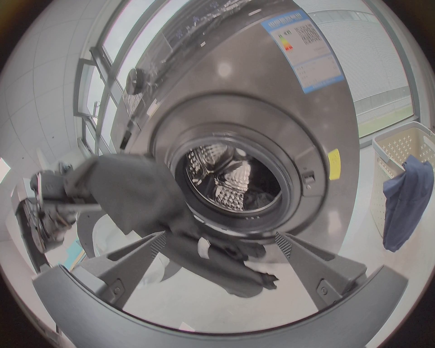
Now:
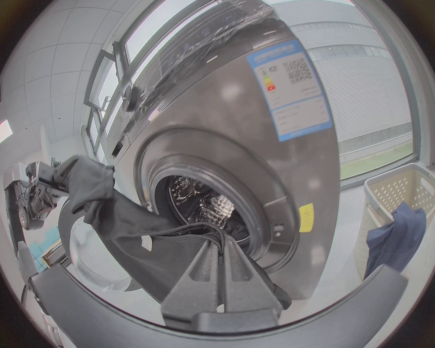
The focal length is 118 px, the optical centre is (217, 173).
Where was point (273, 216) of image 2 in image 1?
[303, 168]
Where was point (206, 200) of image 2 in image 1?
[220, 178]
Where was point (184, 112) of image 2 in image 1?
[204, 78]
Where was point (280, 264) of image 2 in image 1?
[312, 218]
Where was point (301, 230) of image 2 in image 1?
[331, 178]
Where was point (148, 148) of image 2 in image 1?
[163, 127]
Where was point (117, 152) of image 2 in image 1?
[125, 144]
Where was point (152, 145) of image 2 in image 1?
[168, 122]
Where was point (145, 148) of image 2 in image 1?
[158, 128]
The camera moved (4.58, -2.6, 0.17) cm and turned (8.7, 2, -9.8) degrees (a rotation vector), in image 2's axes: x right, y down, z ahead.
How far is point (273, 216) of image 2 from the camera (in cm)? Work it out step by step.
In image 1: (303, 168)
Lens distortion: too large to triangulate
Depth ≈ 17.5 cm
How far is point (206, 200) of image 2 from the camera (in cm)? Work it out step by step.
In image 1: (220, 178)
Lens distortion: small
With the camera's turn undone = (220, 178) rotated by (-8.7, -2, 9.8) degrees = (213, 196)
Shift in x = 213 − 206 = 7 px, too small to triangulate
Depth ≈ 65.1 cm
